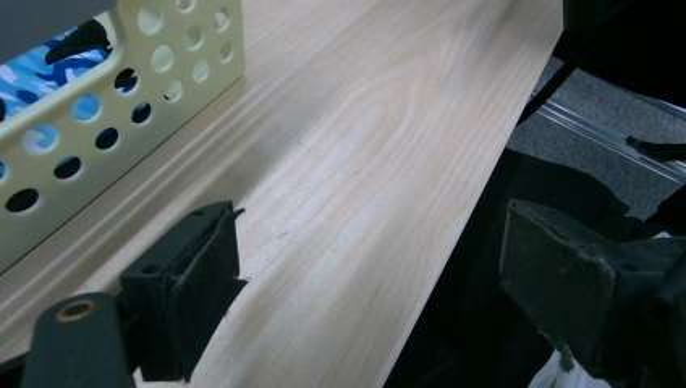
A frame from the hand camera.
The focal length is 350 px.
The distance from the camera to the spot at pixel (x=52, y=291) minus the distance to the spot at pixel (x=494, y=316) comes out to -15.9 cm.
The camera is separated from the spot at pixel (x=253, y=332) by 11.7 cm.
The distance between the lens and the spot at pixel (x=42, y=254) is 11.9 cm.
